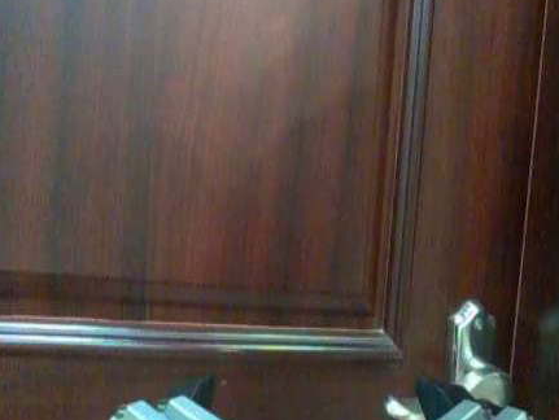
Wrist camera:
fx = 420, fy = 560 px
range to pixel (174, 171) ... 34 cm
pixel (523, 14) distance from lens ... 39 cm
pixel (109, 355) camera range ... 34 cm
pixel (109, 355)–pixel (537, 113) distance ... 41 cm
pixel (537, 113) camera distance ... 39 cm
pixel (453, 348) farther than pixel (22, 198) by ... 5 cm
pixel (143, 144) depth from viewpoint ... 34 cm
